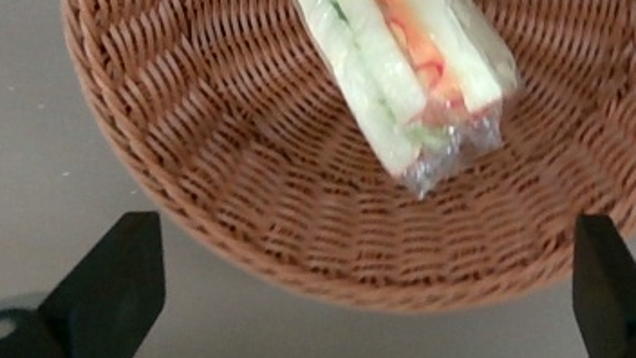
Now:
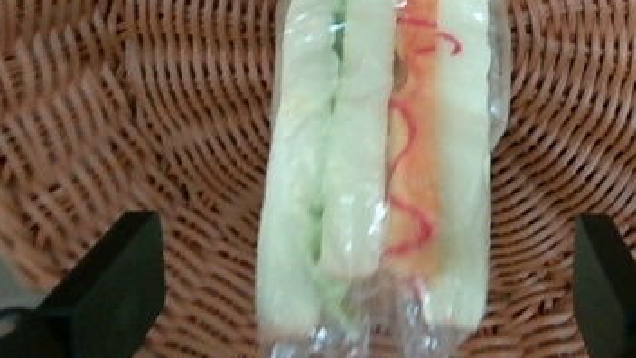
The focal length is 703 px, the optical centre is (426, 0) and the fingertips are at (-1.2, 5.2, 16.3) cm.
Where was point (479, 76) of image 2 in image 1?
out of view
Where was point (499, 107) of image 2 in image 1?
out of view
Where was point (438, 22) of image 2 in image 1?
out of view
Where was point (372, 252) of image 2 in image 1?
[419, 96]
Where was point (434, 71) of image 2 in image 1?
out of view
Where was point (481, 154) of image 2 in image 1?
[446, 12]
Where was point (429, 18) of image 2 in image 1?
out of view
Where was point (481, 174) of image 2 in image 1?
[453, 21]
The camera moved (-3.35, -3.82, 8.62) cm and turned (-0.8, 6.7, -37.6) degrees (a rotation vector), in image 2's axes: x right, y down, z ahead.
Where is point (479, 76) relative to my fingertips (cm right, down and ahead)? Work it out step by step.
Match in image 1: out of view, so can't triangulate
Depth by eye ≈ 16.2 cm
Right of the camera = (x - centre x) × depth / focal length = (479 - 426) × 16.2 / 703 = 1.2 cm
Down from the camera = (y - centre y) × depth / focal length = (76 - 0) × 16.2 / 703 = 1.8 cm
From the fingertips = (right, down, depth) - fingertips = (1.2, 1.8, 16.2) - (-1.2, 5.2, 16.3) = (2.4, -3.4, -0.1) cm
Would closing now pinch that exact spot? no
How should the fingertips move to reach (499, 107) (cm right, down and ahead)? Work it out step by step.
Match in image 1: out of view, so can't triangulate
Depth by eye ≈ 16.1 cm
Right of the camera = (x - centre x) × depth / focal length = (499 - 426) × 16.1 / 703 = 1.7 cm
Down from the camera = (y - centre y) × depth / focal length = (107 - 0) × 16.1 / 703 = 2.5 cm
From the fingertips = (right, down, depth) - fingertips = (1.7, 2.5, 16.1) - (-1.2, 5.2, 16.3) = (2.9, -2.7, -0.2) cm
Would closing now pinch that exact spot? no
